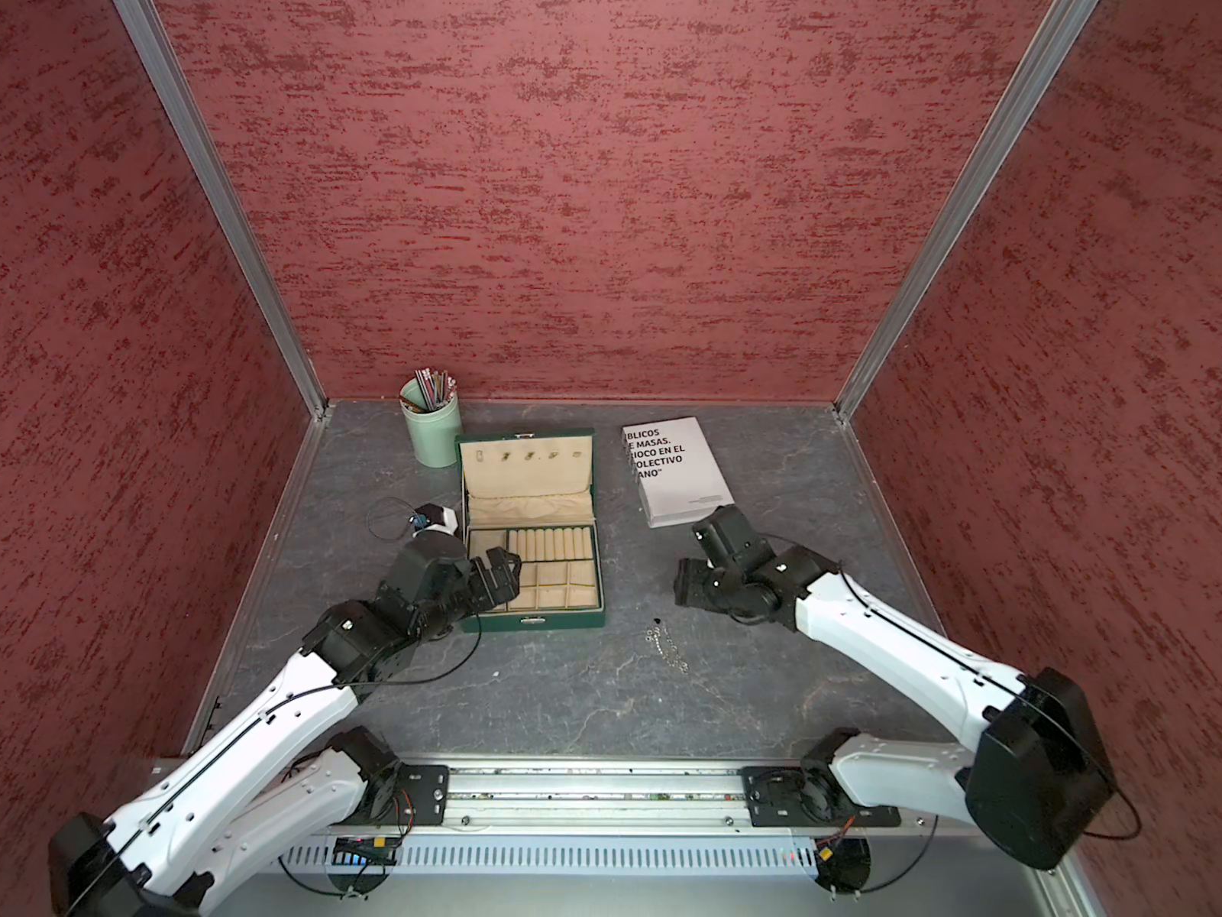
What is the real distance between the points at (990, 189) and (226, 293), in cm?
125.3
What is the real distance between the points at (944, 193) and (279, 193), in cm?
109.2
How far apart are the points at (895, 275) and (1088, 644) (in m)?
0.661
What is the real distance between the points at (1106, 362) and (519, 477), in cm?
79.7
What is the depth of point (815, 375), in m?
1.213
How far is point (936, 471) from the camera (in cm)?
98.3
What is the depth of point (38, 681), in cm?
59.9
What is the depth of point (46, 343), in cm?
60.1
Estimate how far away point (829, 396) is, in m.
1.264
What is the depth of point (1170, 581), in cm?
60.7
